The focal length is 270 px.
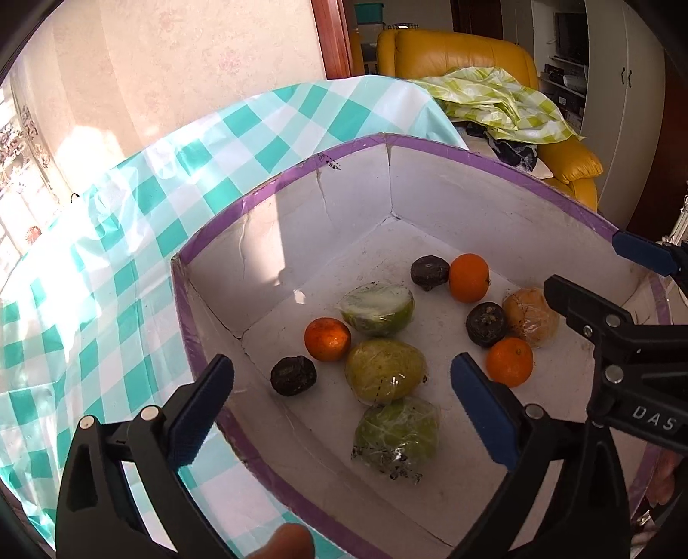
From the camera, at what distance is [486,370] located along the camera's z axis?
19.2 cm

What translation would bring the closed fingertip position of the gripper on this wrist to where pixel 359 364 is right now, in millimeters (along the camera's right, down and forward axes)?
(12, 23, 50)

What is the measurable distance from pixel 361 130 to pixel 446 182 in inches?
5.27

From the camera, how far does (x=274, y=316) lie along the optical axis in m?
0.258

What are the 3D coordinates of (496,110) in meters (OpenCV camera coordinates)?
(0.548, -0.613, 0.676)

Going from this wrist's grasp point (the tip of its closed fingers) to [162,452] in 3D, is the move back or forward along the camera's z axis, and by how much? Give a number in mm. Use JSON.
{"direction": "back", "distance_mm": 85}

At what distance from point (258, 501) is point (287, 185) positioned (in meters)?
0.269

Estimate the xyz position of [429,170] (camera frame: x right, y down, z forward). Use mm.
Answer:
(89, -115, 243)

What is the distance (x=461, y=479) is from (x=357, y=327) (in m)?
0.149

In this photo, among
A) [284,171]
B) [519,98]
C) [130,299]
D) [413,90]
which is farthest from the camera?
[519,98]

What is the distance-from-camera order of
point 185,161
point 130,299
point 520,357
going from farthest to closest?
point 185,161 → point 130,299 → point 520,357

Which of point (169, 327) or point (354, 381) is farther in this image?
point (169, 327)

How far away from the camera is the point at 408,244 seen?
294 millimetres

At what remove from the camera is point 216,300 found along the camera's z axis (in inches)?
8.12

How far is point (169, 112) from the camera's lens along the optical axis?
0.622 m

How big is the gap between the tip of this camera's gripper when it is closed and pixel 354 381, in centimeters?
6.1

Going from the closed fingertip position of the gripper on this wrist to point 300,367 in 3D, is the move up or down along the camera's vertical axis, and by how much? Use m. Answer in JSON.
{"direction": "down", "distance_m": 0.031}

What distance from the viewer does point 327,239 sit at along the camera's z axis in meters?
0.279

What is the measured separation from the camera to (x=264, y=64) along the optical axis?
0.508 metres

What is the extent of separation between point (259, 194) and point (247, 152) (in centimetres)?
27.8

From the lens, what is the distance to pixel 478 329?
0.199 meters

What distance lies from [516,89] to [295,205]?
3.926 ft

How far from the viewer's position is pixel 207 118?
380 mm

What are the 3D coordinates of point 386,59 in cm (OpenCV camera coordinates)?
(21.0, -106.5, 91.7)

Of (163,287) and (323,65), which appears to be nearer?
(163,287)

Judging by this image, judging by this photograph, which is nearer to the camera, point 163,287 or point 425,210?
point 425,210

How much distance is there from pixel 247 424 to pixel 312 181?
21.0 cm
